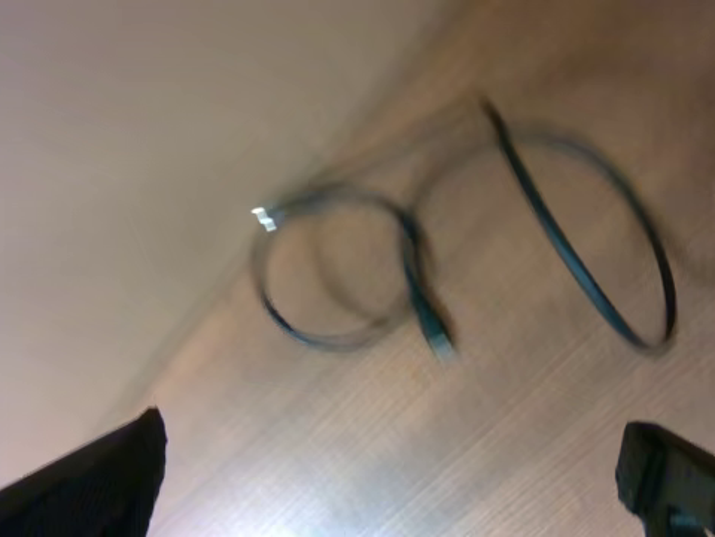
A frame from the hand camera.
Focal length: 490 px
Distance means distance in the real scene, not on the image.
<question>For the log: distance between the spot at pixel (133, 500) and the spot at pixel (361, 293)?</question>
<answer>Around 26.4 centimetres.</answer>
<question>Say which is nearer to the lens: the spot at pixel (55, 115) or the spot at pixel (444, 285).</question>
<answer>Closer: the spot at pixel (55, 115)</answer>
<question>Is the spot at pixel (599, 299) out past 55 centimetres from the camera?</question>
<answer>No.</answer>
<question>How much distance separates the camera from the spot at pixel (572, 35)?</question>
<answer>The camera is 31.2 centimetres from the spot at pixel (572, 35).</answer>
<question>Okay, the spot at pixel (133, 500) versus the spot at pixel (361, 293): which one's closer to the camera?</question>
<answer>Closer: the spot at pixel (133, 500)</answer>
